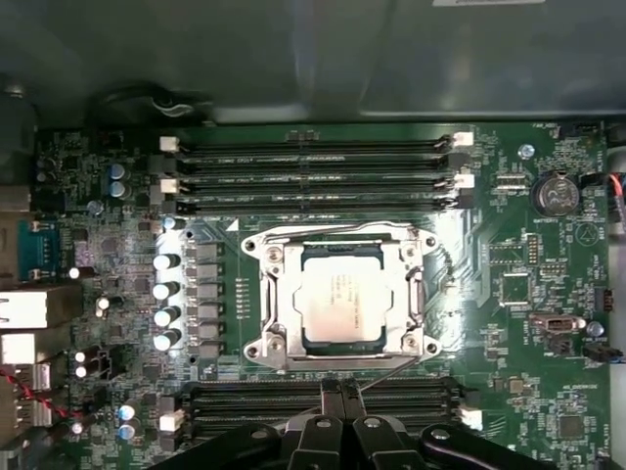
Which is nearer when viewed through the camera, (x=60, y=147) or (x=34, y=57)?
(x=34, y=57)

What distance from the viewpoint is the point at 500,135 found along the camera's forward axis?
205 millimetres

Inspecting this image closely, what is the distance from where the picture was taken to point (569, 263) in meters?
0.20

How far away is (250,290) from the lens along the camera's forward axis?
0.670 ft

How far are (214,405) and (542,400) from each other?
174mm

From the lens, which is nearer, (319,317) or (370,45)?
(370,45)

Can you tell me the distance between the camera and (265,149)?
0.665 ft

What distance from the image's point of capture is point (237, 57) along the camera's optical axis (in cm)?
13.9

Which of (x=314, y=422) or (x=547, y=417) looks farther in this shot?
(x=547, y=417)

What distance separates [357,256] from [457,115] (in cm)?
8.9

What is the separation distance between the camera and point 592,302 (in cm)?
20.5

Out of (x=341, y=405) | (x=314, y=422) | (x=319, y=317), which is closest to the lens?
(x=314, y=422)

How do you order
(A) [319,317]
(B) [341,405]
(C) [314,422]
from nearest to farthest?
(C) [314,422] → (B) [341,405] → (A) [319,317]

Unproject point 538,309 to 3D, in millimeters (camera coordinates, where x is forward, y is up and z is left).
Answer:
(205, -38, -120)

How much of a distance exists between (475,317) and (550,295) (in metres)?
0.04

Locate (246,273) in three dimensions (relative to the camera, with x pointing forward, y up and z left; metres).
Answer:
(0.204, -0.018, 0.035)

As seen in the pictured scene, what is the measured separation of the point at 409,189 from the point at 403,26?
0.10 m

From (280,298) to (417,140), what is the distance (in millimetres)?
109

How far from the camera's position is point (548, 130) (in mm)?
205

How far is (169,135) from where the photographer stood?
0.669 feet

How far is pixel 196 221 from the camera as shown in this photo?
0.669 ft

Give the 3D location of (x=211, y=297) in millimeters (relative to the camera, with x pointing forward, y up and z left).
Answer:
(198, -29, 52)

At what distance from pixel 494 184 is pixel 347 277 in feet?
0.31
